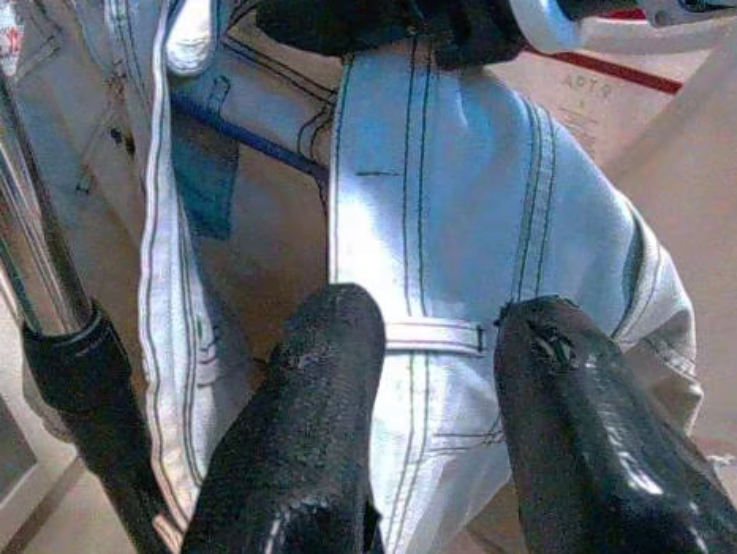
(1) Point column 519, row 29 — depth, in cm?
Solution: Maybe 18.9 cm.
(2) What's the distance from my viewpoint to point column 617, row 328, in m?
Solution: I'd say 0.259 m.
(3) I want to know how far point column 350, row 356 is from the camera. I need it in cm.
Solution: About 7.9 cm.
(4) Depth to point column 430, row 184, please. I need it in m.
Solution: Looks like 0.231 m.
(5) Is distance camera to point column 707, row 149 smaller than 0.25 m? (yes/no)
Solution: No.
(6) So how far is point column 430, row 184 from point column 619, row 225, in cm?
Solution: 7.6 cm or so.
